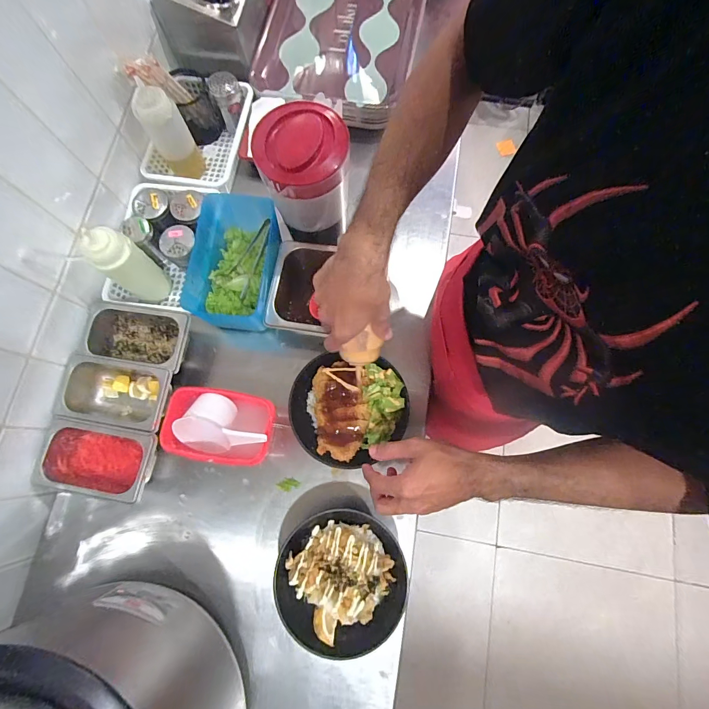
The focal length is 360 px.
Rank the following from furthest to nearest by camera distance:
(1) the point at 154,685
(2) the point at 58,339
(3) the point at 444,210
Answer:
(3) the point at 444,210 > (2) the point at 58,339 > (1) the point at 154,685

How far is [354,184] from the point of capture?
785mm

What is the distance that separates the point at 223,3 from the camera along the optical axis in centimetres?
69.2

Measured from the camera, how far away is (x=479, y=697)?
1.298 metres

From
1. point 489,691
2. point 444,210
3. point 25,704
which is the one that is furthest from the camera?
point 489,691

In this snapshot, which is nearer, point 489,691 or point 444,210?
point 444,210

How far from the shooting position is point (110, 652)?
0.428 m

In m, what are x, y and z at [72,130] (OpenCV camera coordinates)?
(-0.435, -0.347, 0.563)

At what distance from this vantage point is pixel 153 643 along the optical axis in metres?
0.457

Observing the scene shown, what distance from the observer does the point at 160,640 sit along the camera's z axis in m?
0.466

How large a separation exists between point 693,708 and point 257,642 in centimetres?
206.1

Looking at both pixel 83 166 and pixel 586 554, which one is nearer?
pixel 83 166

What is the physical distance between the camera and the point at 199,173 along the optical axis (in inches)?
30.67

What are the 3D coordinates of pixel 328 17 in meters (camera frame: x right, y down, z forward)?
(-0.060, -0.771, 0.836)

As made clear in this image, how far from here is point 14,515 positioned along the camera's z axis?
0.556m

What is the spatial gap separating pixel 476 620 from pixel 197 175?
5.537ft

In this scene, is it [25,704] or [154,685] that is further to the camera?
[154,685]

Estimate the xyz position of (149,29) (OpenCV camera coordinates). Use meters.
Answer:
(-0.389, -0.616, 0.693)

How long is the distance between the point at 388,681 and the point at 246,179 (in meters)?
0.947

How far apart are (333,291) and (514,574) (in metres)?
1.463

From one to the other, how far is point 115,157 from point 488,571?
164.6 cm

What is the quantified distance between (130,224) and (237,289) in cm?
20.9

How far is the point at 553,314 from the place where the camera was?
1.166ft
